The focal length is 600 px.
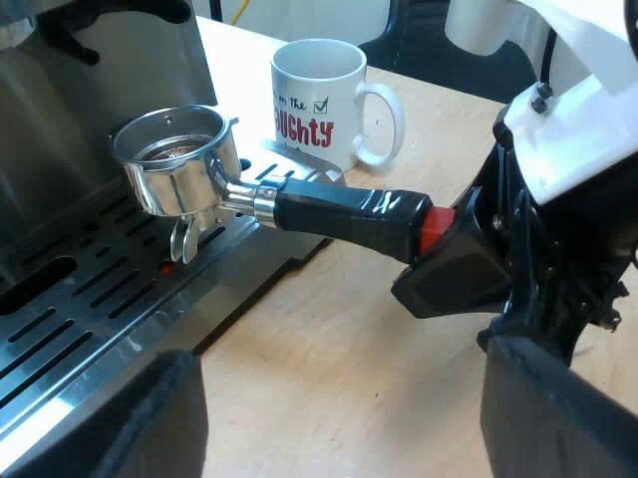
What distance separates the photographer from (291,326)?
411mm

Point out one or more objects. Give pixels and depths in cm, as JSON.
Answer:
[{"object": "black handle", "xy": [339, 214], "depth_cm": 27.0}, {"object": "wood table", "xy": [329, 349], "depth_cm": 39.6}, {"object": "white mug", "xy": [324, 95], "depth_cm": 48.8}, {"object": "espresso machine", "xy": [70, 110], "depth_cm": 38.5}, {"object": "metal holder", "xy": [179, 164], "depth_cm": 28.8}]

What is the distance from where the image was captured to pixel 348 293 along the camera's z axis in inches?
17.08

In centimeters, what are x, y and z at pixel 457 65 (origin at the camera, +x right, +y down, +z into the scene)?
(28.0, -40.8, 130.9)

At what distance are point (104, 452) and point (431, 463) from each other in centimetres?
28.6

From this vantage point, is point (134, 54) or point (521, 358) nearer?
point (521, 358)

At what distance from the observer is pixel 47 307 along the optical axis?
347 mm

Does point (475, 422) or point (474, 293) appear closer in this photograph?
point (474, 293)

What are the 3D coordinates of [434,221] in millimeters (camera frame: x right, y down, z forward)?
(45, -14, 253)

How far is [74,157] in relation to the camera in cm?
40.0

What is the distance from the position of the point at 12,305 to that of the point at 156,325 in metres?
0.089

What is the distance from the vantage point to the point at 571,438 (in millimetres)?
83

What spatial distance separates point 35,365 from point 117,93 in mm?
193

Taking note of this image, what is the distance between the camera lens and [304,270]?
452 millimetres

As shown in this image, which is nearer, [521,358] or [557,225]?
[521,358]

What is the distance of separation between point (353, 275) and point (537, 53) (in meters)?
1.215

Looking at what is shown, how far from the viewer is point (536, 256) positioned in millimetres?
201

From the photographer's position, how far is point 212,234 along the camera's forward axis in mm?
396
